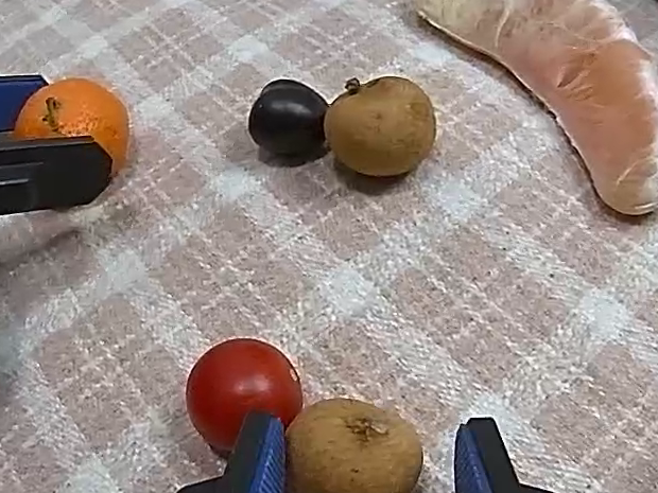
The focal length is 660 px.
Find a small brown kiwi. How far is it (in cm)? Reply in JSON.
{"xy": [355, 458], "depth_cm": 12.1}
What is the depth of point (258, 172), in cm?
18.7
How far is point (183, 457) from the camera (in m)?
0.143
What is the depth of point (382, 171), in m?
0.172
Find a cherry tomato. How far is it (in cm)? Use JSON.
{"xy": [242, 376], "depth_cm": 13.3}
